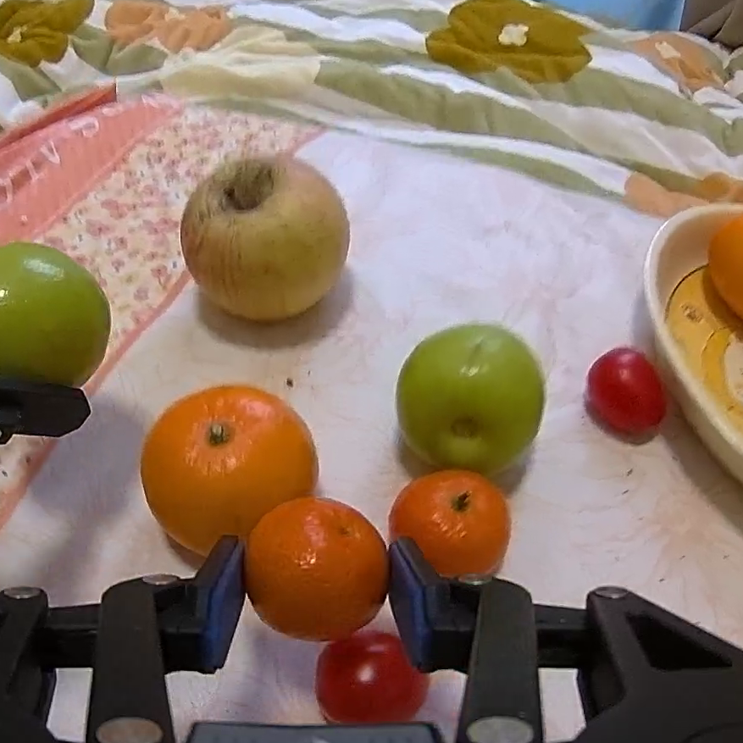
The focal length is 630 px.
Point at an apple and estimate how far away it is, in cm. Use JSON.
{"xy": [469, 387], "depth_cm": 20.4}
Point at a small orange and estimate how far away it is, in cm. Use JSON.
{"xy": [313, 555], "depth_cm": 13.1}
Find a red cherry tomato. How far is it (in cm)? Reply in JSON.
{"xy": [366, 678], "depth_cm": 16.6}
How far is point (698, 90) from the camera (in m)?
0.80
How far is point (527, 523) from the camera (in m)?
0.22
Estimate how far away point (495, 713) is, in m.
0.06
